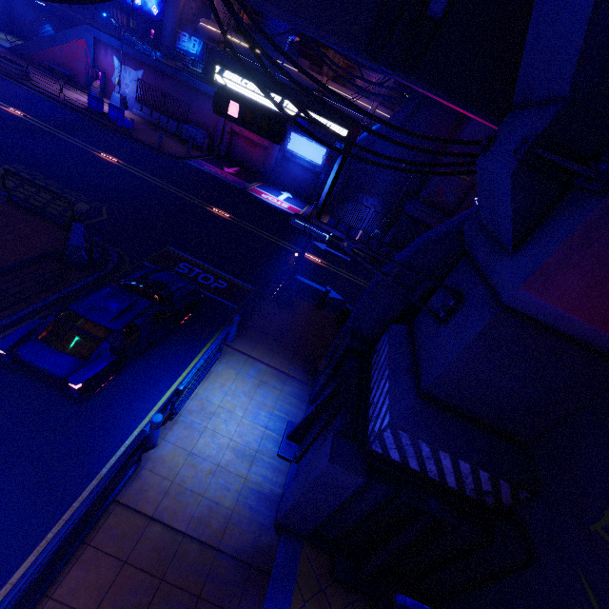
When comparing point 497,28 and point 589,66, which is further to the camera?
point 497,28

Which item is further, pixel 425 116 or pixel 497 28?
pixel 425 116

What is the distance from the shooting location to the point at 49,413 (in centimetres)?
671

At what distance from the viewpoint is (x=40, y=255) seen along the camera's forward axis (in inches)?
324

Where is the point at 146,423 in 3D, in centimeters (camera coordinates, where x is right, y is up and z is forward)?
(-381, -287, 732)

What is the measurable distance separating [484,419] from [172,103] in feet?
108

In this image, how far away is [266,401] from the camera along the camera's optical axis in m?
8.94

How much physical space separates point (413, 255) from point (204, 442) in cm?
672

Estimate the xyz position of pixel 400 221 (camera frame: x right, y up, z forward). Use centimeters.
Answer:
(720, 627, 2294)

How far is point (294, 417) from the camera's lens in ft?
29.1

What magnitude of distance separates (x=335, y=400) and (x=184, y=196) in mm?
16557

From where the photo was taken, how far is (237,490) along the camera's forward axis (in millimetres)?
6785

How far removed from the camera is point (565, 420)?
18.8ft

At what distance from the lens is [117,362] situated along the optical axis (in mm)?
7133

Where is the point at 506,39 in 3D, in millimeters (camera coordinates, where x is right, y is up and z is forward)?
(3984, 5222, 6000)

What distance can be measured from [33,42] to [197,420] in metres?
38.5

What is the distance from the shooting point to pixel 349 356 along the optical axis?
7.80m

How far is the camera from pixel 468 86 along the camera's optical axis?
6461 mm

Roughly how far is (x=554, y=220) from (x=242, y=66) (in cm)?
755

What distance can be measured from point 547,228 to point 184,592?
780 cm

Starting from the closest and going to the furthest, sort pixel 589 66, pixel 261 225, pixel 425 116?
pixel 589 66
pixel 261 225
pixel 425 116

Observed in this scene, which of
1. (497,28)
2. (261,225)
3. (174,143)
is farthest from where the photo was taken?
(174,143)

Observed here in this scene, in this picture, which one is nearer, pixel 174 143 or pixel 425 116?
pixel 425 116
